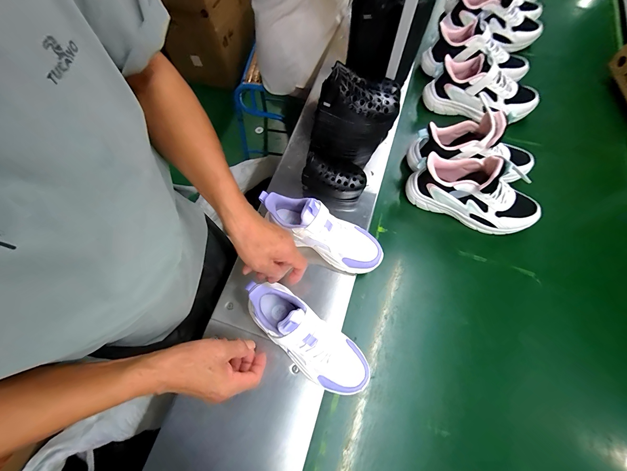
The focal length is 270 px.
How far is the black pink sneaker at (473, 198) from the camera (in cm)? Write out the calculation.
Edge pixels: (411, 173), (536, 222)
Actual size parallel to the image plane ≈ 26.9 cm
Size in pixels = sqrt((536 - 411)^2 + (222 - 173)^2) = 134 px
Depth = focal length * actual size / size in pixels = 270 * 26.9 / 134 = 54.2 cm
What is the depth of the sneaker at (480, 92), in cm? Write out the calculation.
Edge pixels: (427, 83), (539, 102)
Actual size parallel to the image plane ≈ 27.5 cm
Size in pixels = sqrt((539 - 427)^2 + (102 - 83)^2) = 114 px
Depth = focal length * actual size / size in pixels = 270 * 27.5 / 114 = 65.1 cm
